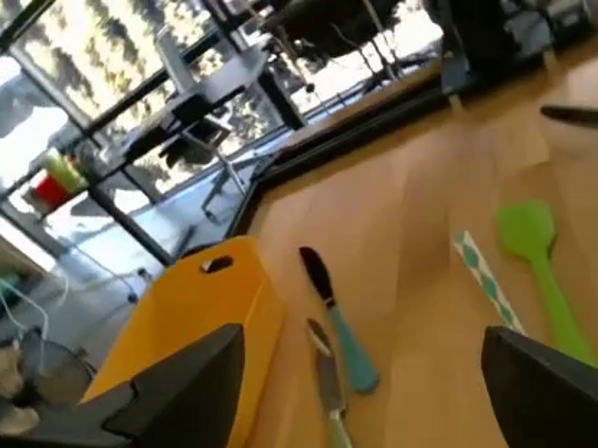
A vertical line starts at the photo's centre and slides sideways. To cross the green spatula @ (542, 274) before reaching a side edge, which way should it slide, left or right?
A) left
B) right
B
To get the green spatula @ (542, 274) closer to the gripper, should someone slide it right or left in the camera image?
A) left
B) right
A
